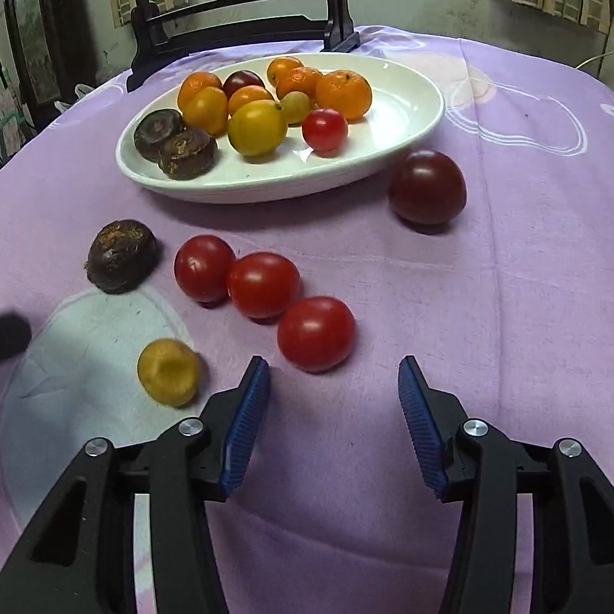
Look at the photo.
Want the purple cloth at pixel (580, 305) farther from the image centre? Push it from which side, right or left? Left.
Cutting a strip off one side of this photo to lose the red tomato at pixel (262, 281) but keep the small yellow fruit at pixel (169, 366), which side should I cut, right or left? Right.
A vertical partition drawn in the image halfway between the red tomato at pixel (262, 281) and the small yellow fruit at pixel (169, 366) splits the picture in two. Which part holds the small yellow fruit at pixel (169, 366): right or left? Left.
